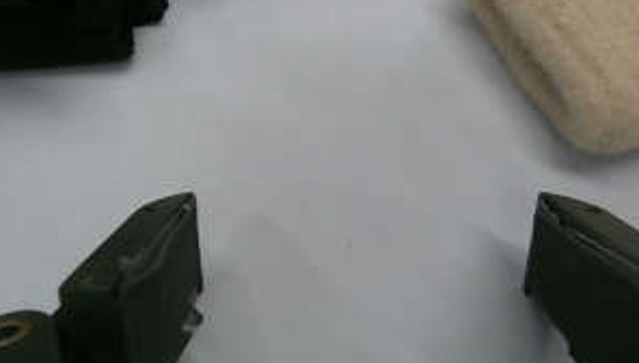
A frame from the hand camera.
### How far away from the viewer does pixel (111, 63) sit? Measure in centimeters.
Roughly 13.7 cm.

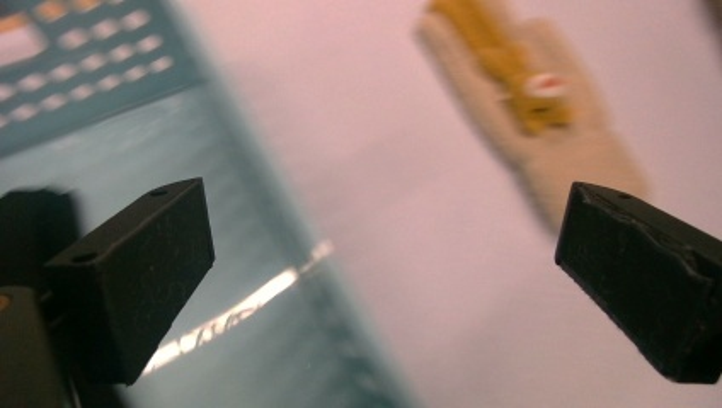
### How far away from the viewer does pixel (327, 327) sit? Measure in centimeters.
Roughly 19.3 cm.

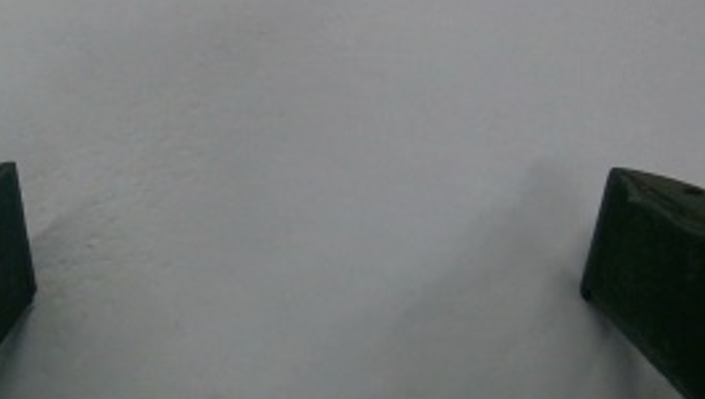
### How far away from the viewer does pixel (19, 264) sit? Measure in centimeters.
Roughly 7.7 cm.

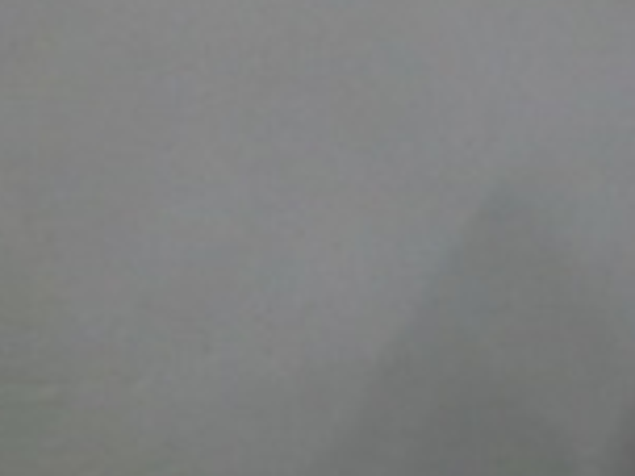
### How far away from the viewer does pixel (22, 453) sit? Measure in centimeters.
Roughly 10.1 cm.

